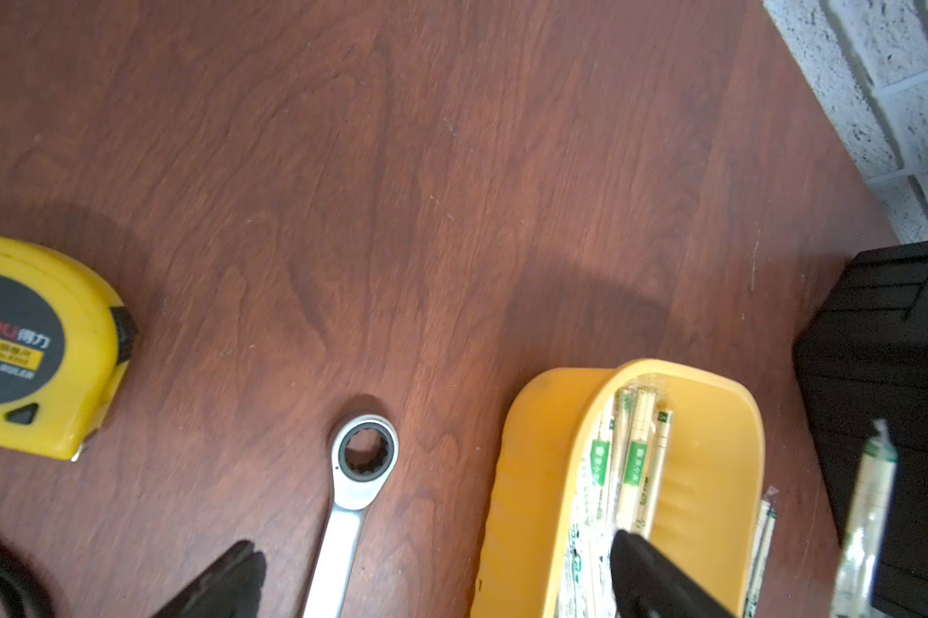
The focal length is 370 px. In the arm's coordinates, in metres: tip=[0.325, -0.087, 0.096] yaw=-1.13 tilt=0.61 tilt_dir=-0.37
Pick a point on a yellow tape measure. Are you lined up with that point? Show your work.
Yellow tape measure: pixel (8, 341)
Spot straight below the gripper: (363, 442)
Error right in the picture ≈ -0.101 m
Error up in the picture ≈ 0.049 m
Picture right, in the arm's axes = (cos(yaw), sin(yaw)) = (cos(-1.13), sin(-1.13)) = (0.427, -0.904)
Picture up, in the arm's axes = (-sin(yaw), cos(yaw)) = (0.904, 0.427)
Move = error right × picture right + error up × picture up = -0.101 × (0.427, -0.904) + 0.049 × (0.904, 0.427) = (0.001, 0.112) m
Target = tip + move = (0.325, -0.087) + (0.001, 0.112) = (0.326, 0.025) m
Distance to move = √(0.001² + 0.112²) = 0.112 m
Lined up (within 0.02 m)? 0.112 ≥ 0.02, so no
